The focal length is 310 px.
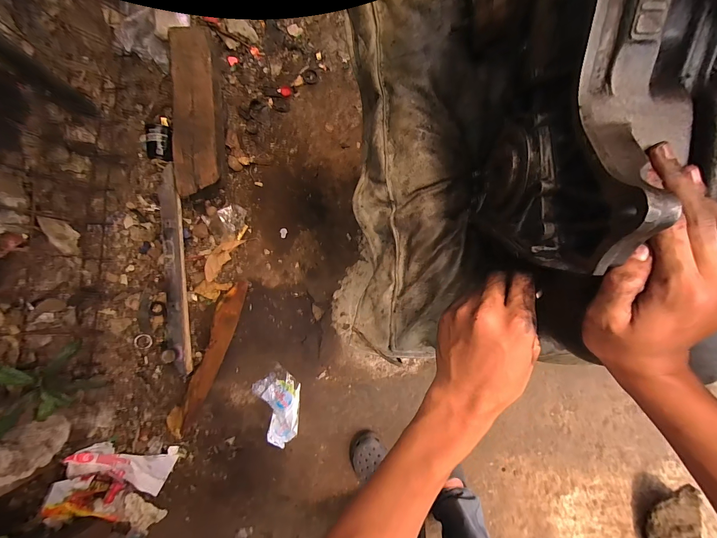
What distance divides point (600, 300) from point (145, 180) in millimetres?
1040

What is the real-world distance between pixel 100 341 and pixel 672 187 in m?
1.055

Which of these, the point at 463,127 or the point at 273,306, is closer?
the point at 463,127

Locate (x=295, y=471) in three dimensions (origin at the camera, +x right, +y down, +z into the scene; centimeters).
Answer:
(-17.4, 55.8, 85.4)

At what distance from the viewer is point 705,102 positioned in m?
0.207

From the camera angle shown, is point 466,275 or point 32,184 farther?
point 32,184

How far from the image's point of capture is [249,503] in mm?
850

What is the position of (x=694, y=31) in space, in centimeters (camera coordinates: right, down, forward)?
(22.1, -15.6, 20.3)

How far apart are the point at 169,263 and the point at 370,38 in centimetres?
71.9

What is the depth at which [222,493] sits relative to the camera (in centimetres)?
86.0

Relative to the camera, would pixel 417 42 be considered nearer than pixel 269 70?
Yes

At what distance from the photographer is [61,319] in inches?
28.88

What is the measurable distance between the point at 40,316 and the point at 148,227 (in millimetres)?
304

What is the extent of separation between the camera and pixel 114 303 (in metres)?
0.813

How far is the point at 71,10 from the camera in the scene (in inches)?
29.51

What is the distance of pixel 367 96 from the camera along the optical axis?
1.398 ft

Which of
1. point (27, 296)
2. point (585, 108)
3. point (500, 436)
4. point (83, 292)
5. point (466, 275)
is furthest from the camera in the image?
point (500, 436)

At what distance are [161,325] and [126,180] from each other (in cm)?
40.3

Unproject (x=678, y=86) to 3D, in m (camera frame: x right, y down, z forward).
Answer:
(0.218, -0.124, 0.210)

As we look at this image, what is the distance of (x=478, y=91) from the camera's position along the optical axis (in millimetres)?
385

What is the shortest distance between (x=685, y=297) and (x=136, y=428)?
1.106 metres

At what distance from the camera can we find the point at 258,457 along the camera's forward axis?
2.806 ft

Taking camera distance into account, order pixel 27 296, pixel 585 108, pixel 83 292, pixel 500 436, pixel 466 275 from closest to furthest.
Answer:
pixel 585 108 < pixel 466 275 < pixel 27 296 < pixel 83 292 < pixel 500 436
